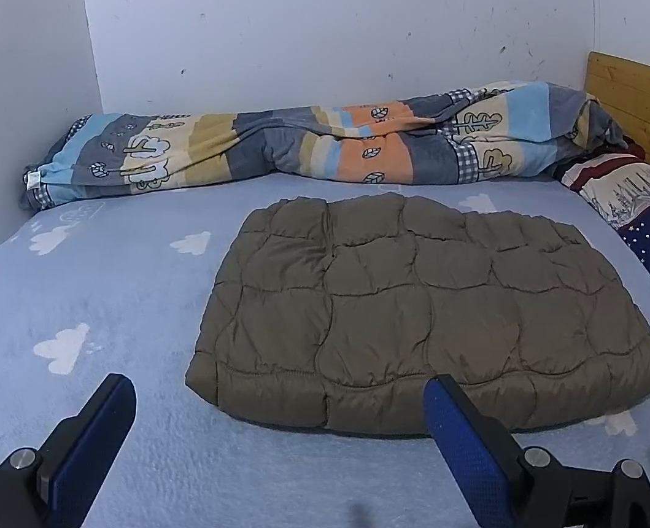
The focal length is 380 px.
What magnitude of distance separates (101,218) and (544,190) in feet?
3.597

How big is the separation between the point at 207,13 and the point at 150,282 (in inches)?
40.75

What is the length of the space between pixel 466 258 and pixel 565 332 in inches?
5.62

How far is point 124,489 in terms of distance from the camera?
27.5 centimetres

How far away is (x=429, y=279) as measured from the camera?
384 mm

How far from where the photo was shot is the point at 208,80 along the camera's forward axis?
119.2 cm

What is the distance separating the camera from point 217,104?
124.4cm

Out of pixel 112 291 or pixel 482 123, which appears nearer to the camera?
pixel 112 291

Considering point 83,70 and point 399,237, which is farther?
point 83,70

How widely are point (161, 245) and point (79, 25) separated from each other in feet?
3.506

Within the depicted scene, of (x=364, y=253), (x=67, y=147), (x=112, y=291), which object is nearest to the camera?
(x=364, y=253)

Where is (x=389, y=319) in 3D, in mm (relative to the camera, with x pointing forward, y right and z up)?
(354, 62, -52)

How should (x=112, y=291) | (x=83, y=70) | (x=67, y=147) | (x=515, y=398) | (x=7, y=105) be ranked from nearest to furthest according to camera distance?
(x=515, y=398), (x=112, y=291), (x=7, y=105), (x=67, y=147), (x=83, y=70)

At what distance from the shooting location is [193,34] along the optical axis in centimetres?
109.0

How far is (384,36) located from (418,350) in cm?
116.3

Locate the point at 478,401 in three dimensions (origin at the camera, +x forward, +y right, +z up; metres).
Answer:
(0.305, 0.141, -0.121)

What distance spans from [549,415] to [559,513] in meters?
0.326

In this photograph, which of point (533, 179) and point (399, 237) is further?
point (533, 179)

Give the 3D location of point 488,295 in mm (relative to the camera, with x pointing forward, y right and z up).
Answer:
(369, 171, -32)

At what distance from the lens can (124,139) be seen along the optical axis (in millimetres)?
898

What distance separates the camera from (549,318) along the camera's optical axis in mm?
350

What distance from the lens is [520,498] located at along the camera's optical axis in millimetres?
65

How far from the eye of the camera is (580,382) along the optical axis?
30.3 cm
